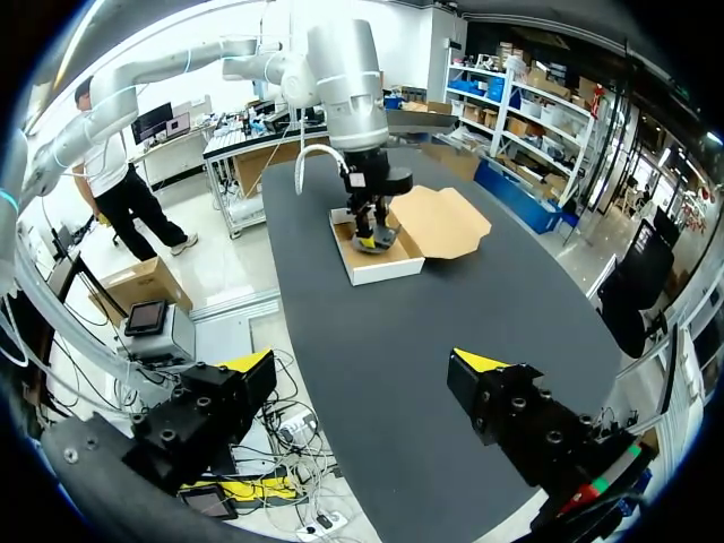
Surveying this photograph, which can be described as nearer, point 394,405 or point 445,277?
point 394,405

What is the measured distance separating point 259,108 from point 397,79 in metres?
2.327

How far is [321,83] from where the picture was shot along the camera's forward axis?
270mm

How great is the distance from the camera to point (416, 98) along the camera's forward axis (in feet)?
9.452

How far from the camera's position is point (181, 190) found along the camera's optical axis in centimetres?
235.5

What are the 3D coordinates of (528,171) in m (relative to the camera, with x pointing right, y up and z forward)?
(1.988, 1.223, 2.191)

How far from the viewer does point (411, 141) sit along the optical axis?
273.9 cm

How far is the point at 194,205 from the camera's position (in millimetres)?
2059

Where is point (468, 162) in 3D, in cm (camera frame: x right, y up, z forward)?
(103.5, 109.3, 202.7)

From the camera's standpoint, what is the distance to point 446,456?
24.0cm

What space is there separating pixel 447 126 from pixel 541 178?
1281 millimetres

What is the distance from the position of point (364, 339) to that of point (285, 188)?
1.817ft

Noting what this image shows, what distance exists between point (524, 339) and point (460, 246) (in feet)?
0.737

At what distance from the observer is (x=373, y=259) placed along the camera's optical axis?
1.599 ft

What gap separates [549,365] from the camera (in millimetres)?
322

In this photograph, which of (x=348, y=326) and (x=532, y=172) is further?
(x=532, y=172)

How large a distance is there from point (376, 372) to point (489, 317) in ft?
0.779

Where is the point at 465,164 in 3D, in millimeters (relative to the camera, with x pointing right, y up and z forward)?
(1000, 1069, 2043)

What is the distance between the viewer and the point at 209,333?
103.2cm

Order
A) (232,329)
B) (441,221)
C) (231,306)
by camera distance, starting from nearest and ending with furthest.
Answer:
(441,221), (232,329), (231,306)

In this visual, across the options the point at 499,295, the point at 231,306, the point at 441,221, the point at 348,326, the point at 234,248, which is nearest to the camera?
the point at 348,326

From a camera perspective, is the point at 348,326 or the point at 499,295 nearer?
the point at 348,326

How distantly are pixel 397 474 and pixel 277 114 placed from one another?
1788 mm
